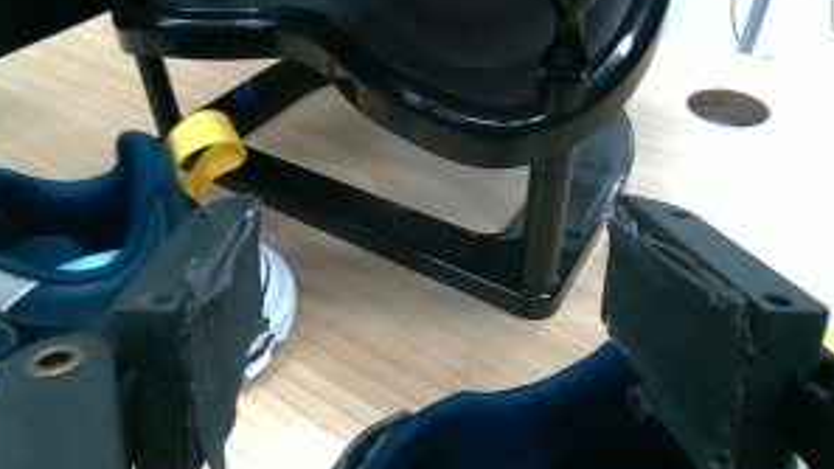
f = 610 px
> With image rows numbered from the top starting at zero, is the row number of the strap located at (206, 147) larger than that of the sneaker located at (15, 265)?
no
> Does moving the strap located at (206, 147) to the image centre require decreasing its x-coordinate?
no
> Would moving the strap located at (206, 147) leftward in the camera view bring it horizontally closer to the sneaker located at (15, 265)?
yes
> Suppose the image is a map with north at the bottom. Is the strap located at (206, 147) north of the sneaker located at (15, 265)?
no
